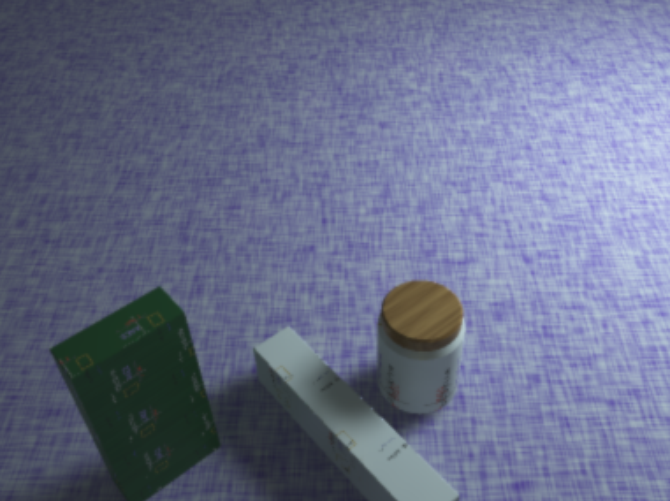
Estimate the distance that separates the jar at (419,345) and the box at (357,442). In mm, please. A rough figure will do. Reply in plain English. It comes to 88mm.
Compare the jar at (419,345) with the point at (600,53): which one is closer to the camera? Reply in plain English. I'd say the jar at (419,345).
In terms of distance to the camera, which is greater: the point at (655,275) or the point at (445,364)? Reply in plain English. The point at (655,275), I'd say.
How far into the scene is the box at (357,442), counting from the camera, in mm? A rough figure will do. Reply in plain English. Close to 572mm.
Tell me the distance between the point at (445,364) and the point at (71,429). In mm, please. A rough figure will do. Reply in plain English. Best guess: 327mm.
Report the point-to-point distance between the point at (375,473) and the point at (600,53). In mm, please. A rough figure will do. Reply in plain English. Straight line: 767mm.
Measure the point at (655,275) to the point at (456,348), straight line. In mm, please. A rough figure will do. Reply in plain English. I'd say 282mm.
